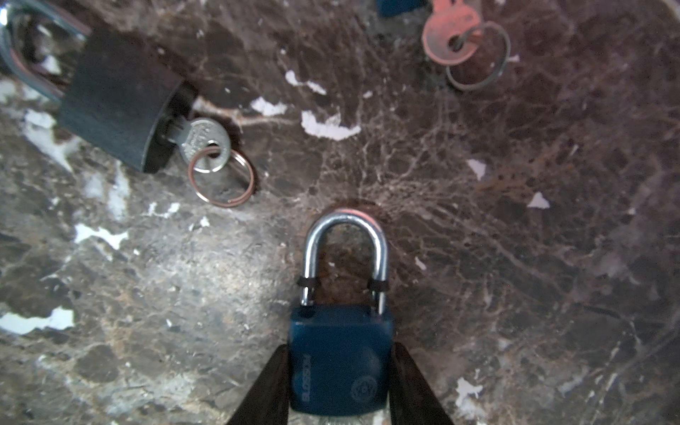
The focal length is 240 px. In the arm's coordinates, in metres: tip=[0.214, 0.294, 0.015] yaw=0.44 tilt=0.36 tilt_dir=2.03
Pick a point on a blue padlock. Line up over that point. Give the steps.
Blue padlock: pixel (338, 337)
Where the gripper would land: (334, 356)
Gap right in the image ≈ 0.001 m
Gap up in the image ≈ 0.014 m
Image right, in the arm's axes = (cos(yaw), sin(yaw)) = (cos(0.44), sin(0.44)) = (0.905, 0.426)
Image up, in the arm's axes = (-sin(yaw), cos(yaw)) = (-0.426, 0.905)
Move = gap right × image right + gap up × image up = 0.001 × (0.905, 0.426) + 0.014 × (-0.426, 0.905) = (-0.005, 0.013) m
Target = tip + move = (0.214, 0.294) + (-0.005, 0.013) = (0.209, 0.307) m
Length of the move = √((-0.005)² + 0.013²) = 0.014 m
Lined up to begin with (within 0.02 m)? 0.014 < 0.02, so yes
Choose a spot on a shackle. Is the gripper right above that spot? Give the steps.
Shackle: pixel (343, 216)
Where the gripper would land: (334, 356)
Gap right in the image ≈ 0.004 m
Gap up in the image ≈ 0.052 m
Image right, in the arm's axes = (cos(yaw), sin(yaw)) = (cos(0.44), sin(0.44)) = (0.905, 0.426)
Image up, in the arm's axes = (-sin(yaw), cos(yaw)) = (-0.426, 0.905)
Move = gap right × image right + gap up × image up = 0.004 × (0.905, 0.426) + 0.052 × (-0.426, 0.905) = (-0.019, 0.049) m
Target = tip + move = (0.214, 0.294) + (-0.019, 0.049) = (0.195, 0.343) m
Length of the move = √((-0.019)² + 0.049²) = 0.053 m
Lined up (within 0.02 m)? 0.053 ≥ 0.02, so no
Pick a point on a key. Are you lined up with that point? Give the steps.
Key: pixel (199, 133)
Where the gripper would land: (334, 356)
Gap right in the image ≈ -0.045 m
Gap up in the image ≈ 0.080 m
Image right, in the arm's axes = (cos(yaw), sin(yaw)) = (cos(0.44), sin(0.44)) = (0.905, 0.426)
Image up, in the arm's axes = (-sin(yaw), cos(yaw)) = (-0.426, 0.905)
Move = gap right × image right + gap up × image up = -0.045 × (0.905, 0.426) + 0.080 × (-0.426, 0.905) = (-0.075, 0.053) m
Target = tip + move = (0.214, 0.294) + (-0.075, 0.053) = (0.139, 0.347) m
Length of the move = √((-0.075)² + 0.053²) = 0.092 m
Lined up (within 0.02 m)? 0.092 ≥ 0.02, so no
